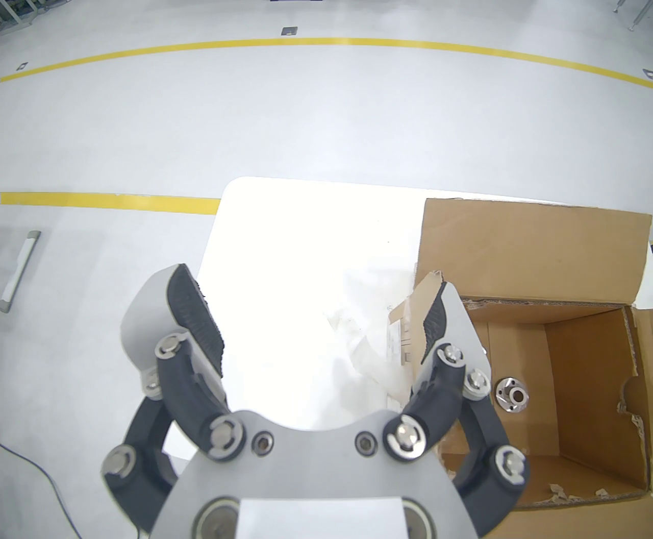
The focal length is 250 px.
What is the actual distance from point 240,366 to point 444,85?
1.923m

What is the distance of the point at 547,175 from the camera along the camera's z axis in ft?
4.030

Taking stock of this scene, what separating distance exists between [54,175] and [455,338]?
89.82 inches

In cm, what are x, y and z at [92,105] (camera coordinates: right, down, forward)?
(-162.8, -119.8, 160.5)

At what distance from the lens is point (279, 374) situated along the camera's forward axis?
0.443 metres

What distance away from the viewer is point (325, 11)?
1.760 meters

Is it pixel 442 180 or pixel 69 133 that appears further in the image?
pixel 69 133

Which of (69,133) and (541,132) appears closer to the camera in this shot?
(541,132)

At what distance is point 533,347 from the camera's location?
403 mm

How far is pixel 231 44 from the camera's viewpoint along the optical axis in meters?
1.699

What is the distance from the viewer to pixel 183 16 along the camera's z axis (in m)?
1.883

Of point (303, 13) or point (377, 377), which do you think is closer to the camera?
point (377, 377)

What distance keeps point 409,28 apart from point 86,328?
2.760 m

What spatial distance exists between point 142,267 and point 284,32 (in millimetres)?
1935

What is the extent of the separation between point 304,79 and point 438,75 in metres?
0.868

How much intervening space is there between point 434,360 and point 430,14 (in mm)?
2708

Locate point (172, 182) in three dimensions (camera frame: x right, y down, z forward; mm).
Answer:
(-816, -496, 1338)

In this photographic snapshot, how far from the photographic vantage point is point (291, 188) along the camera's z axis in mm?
566

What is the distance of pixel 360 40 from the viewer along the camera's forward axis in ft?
5.340

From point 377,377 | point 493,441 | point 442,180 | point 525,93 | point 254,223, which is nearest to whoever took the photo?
point 493,441

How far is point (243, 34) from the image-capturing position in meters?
1.728

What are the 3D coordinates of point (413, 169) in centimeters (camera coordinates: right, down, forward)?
(51.2, -54.2, 127.8)

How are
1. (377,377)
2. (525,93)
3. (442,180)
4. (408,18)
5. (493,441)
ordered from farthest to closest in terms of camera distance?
(408,18), (525,93), (442,180), (377,377), (493,441)
